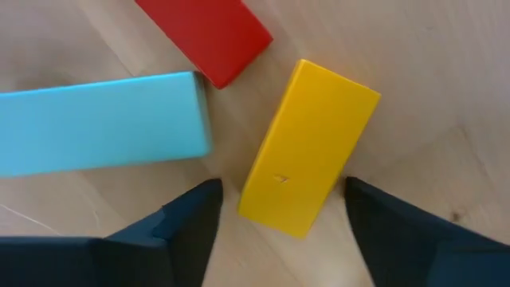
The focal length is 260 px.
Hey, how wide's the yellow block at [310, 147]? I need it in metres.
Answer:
Roughly 0.032 m
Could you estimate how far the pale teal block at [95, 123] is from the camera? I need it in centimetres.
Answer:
Roughly 9.5 cm
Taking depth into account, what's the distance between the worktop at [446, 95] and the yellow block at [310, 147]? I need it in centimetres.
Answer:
Roughly 6.1 cm
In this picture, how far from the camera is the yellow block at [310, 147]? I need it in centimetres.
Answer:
Roughly 9.4 cm
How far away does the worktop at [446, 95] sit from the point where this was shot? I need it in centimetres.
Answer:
Roughly 10.3 cm
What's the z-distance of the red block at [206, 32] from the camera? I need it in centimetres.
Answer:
Roughly 8.6 cm
